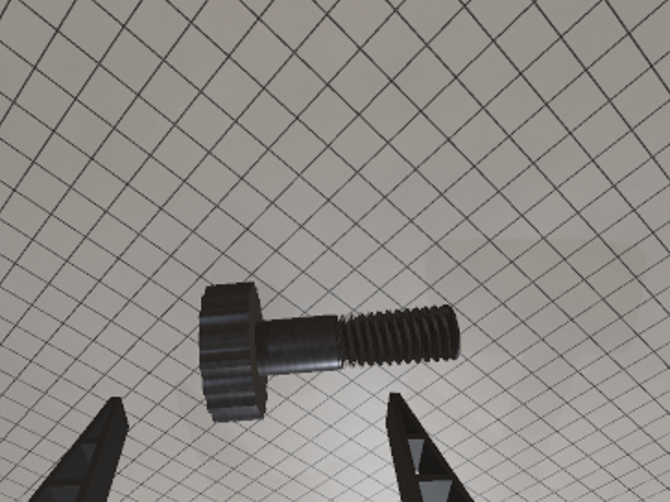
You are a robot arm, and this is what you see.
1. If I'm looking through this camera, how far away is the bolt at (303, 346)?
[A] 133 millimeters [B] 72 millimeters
A
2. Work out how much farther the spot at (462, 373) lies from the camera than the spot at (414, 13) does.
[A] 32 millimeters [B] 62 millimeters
B
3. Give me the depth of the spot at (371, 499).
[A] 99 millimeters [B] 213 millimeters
B
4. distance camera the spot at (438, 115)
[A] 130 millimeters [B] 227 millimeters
A
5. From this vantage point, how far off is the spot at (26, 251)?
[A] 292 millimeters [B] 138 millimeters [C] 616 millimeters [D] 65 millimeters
B
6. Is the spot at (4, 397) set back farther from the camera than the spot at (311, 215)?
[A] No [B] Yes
B
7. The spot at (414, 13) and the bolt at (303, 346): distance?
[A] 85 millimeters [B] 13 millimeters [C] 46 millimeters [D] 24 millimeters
A
